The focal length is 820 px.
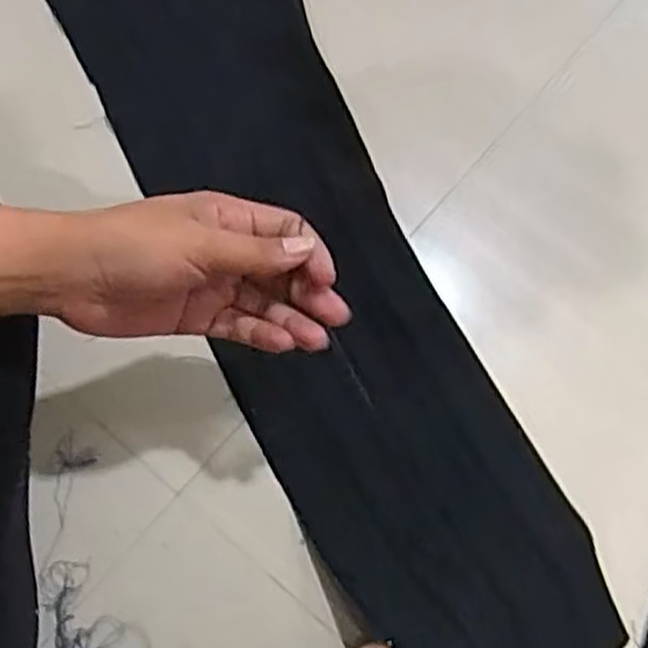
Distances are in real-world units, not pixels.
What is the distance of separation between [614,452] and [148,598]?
343mm

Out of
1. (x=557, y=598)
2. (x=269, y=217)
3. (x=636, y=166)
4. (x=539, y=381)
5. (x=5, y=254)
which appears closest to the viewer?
(x=5, y=254)

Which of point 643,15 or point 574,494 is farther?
point 643,15

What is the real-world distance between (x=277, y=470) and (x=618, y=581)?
0.25 m

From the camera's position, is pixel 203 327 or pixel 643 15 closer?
pixel 203 327

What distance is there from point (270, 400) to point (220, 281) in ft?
0.46

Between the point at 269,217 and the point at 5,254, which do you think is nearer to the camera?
the point at 5,254

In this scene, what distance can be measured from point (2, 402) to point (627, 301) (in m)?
0.46

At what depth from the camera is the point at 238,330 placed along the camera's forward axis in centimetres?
48.3

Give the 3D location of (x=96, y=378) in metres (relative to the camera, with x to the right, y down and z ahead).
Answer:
(-0.164, 0.039, 0.587)

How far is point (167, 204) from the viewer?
1.457 ft

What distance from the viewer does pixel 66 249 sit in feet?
1.36

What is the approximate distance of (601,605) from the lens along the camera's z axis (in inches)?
22.09

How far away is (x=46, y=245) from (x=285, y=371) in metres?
0.22

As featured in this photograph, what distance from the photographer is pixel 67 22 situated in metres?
0.68

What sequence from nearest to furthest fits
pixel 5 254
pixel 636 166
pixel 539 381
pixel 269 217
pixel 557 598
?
pixel 5 254
pixel 269 217
pixel 557 598
pixel 539 381
pixel 636 166

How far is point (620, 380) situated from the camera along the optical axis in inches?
24.29

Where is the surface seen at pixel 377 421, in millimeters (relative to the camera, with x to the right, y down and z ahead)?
(38, 69, 585)

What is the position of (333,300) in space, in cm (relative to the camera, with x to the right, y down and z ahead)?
(0.5, -1.3, 46.6)

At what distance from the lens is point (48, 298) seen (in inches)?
16.84

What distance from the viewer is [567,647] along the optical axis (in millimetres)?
542

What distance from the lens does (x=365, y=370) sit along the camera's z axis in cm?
59.3

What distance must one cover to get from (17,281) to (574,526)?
397 mm
